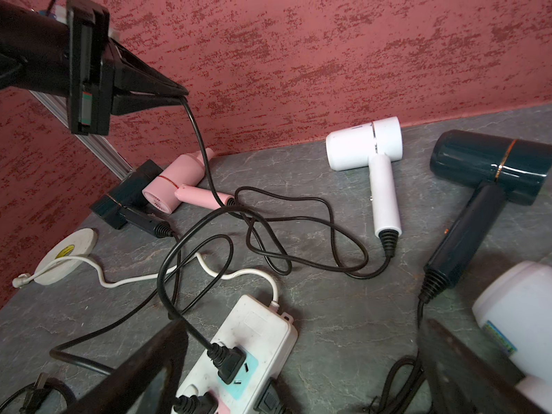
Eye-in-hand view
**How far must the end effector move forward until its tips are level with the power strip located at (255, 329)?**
4.2 in

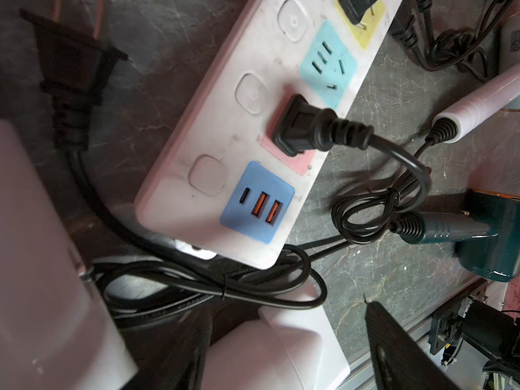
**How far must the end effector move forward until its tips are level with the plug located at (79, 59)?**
1.4 in

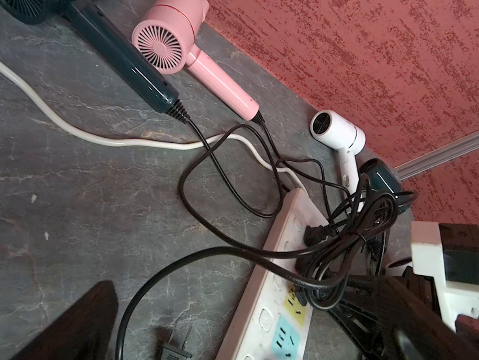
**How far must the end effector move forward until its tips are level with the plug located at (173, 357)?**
2.0 in

